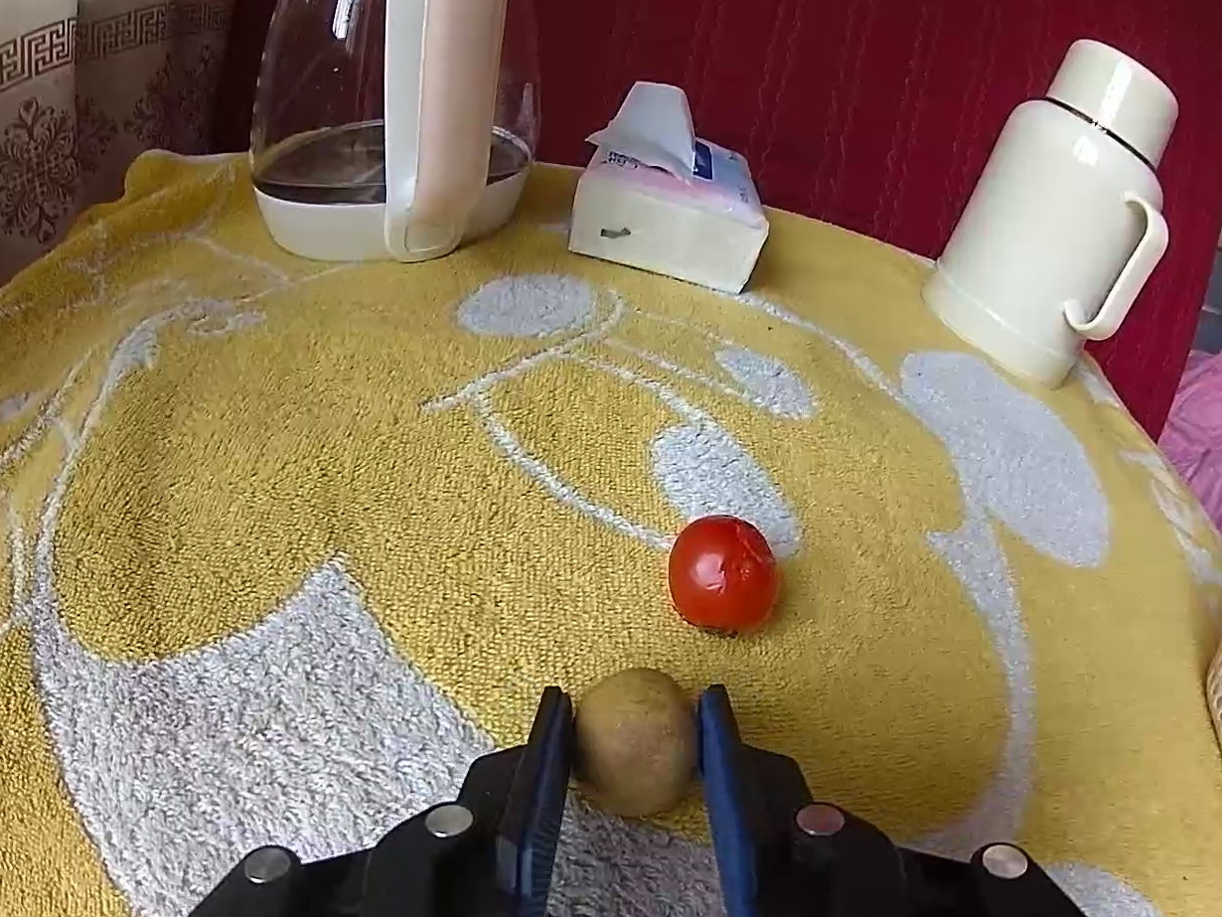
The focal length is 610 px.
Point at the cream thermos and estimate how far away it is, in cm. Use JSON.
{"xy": [1052, 212], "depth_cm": 26.4}
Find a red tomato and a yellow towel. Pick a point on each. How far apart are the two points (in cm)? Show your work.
Red tomato: pixel (724, 574), depth ≈ 14.2 cm
Yellow towel: pixel (242, 510), depth ≈ 14.1 cm
Offset in the image plane ≈ 12.8 cm
Depth offset = 14.2 - 14.1 = 0.1 cm
Total distance = √(offset in the image plane² + depth offset²) = √(12.8² + 0.1²) = 12.8 cm
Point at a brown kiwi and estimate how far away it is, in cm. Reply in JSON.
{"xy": [637, 748], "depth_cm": 10.9}
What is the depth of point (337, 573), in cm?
14.0
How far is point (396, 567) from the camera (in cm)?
14.6
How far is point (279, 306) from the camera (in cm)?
20.2
